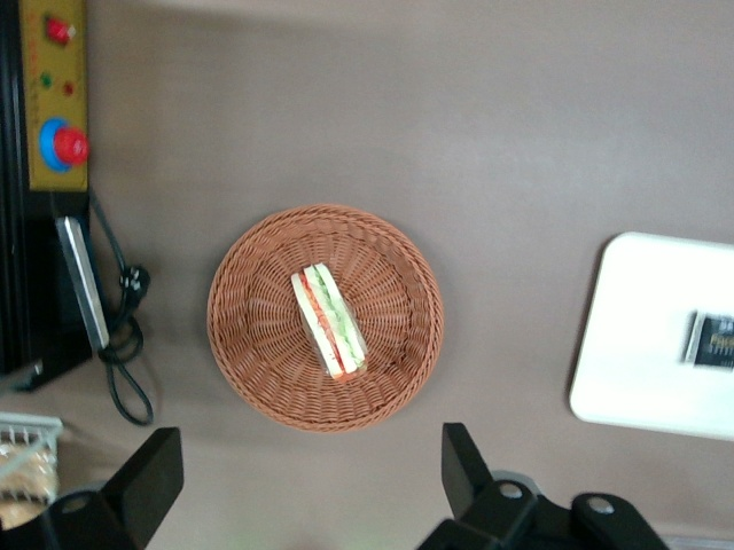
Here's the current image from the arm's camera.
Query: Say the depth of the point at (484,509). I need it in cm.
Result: Roughly 9.8 cm from the viewpoint.
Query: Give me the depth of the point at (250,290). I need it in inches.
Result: Its depth is about 23.0 in.
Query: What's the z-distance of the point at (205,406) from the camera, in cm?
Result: It's 63.4 cm away.
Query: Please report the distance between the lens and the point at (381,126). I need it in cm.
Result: Its depth is about 56.2 cm.
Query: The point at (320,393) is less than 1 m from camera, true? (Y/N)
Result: Y.
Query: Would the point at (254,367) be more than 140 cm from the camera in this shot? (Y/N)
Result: N.
